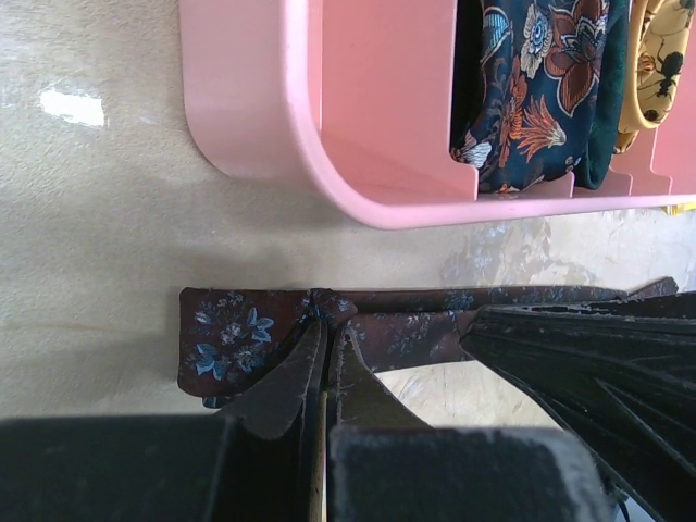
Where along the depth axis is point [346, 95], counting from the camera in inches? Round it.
Depth: 6 in.
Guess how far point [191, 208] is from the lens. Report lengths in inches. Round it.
6 in from the camera.
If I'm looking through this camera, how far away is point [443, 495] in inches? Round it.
Roughly 1 in from the viewpoint.
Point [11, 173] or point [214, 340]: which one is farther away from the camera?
Point [214, 340] is further away.
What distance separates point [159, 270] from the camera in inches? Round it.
Its depth is about 6 in.
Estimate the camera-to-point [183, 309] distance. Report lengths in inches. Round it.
Somewhere near 6 in.
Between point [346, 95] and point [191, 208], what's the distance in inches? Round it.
That's roughly 3 in.
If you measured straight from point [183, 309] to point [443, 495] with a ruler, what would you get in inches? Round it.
My estimate is 5 in.
